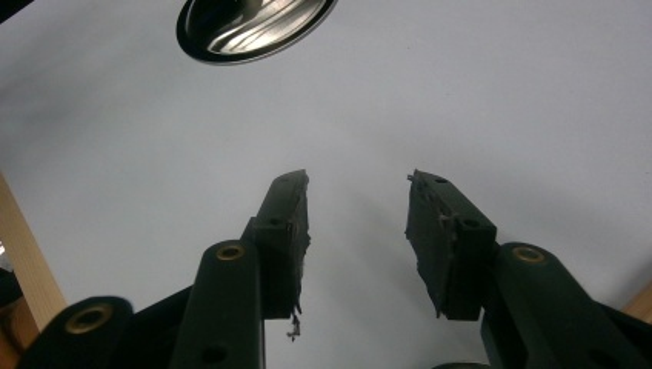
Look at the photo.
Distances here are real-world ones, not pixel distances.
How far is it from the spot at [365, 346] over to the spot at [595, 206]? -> 11.9 cm
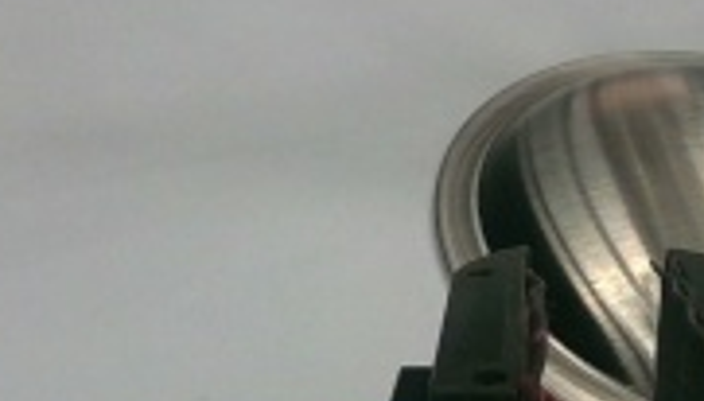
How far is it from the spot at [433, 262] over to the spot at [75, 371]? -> 6.9 cm
